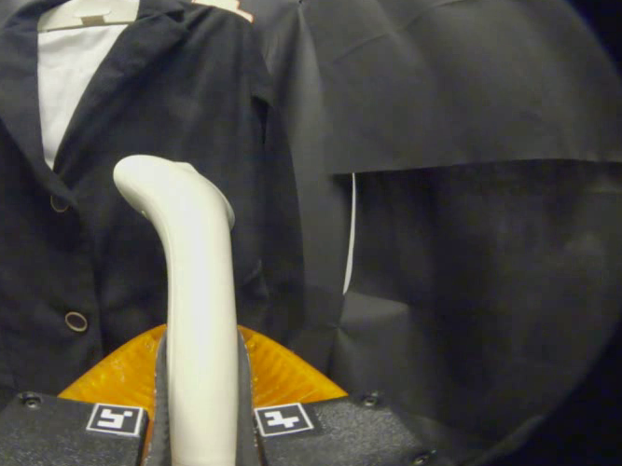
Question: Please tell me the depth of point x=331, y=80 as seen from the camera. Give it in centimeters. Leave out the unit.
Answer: 76.0

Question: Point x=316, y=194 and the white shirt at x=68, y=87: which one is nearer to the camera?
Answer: white shirt at x=68, y=87

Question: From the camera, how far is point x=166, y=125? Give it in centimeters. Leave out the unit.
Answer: 22.7

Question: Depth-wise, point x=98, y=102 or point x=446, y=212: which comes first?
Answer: point x=98, y=102

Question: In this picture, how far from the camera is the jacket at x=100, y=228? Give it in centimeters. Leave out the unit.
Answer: 19.8

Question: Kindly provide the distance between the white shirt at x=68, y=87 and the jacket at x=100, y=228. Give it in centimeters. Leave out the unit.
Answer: 16.7

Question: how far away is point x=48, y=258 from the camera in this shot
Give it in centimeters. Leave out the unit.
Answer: 17.5

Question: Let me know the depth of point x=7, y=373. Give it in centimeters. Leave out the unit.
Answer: 14.3

